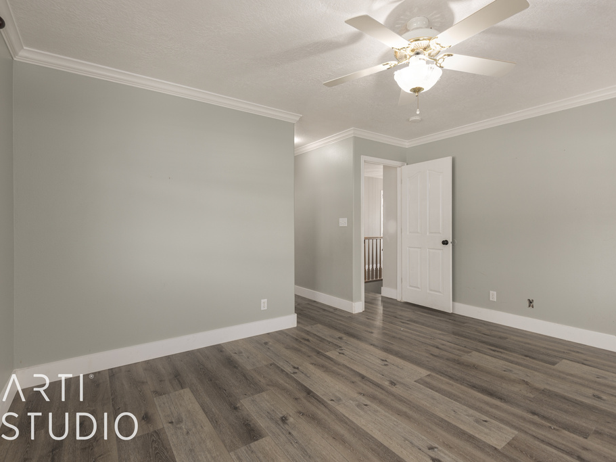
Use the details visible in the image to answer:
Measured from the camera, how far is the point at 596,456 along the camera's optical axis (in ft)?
5.21

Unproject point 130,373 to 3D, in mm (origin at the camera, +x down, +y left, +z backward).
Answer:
(1183, 1476, -2631)

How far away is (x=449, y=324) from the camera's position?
379 centimetres

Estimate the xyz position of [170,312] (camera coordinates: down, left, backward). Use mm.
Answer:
(776, 1306, -3004)

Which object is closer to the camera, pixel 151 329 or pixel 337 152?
pixel 151 329

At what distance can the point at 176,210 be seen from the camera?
304 cm

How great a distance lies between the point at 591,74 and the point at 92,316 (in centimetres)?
478

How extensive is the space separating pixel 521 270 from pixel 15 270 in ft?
16.1

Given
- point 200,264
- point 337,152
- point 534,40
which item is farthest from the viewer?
point 337,152

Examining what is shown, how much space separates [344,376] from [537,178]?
309cm

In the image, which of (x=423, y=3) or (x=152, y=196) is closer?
(x=423, y=3)

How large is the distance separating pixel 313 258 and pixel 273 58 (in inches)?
127

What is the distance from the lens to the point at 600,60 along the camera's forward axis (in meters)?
2.39

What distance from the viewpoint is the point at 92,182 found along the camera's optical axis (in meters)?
2.68

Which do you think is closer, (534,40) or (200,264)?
(534,40)

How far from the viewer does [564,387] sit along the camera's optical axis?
2.28 meters

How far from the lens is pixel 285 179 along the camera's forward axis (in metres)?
3.73

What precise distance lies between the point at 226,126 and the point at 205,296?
180 centimetres

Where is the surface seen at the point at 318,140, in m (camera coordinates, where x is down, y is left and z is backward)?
(-1.43, -0.17, -4.86)

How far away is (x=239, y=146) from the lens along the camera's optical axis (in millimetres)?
3416

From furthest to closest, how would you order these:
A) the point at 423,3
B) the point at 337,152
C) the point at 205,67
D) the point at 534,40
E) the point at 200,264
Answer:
the point at 337,152 > the point at 200,264 > the point at 205,67 > the point at 534,40 > the point at 423,3

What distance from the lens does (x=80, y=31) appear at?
2.20 meters

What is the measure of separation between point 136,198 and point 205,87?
1248mm
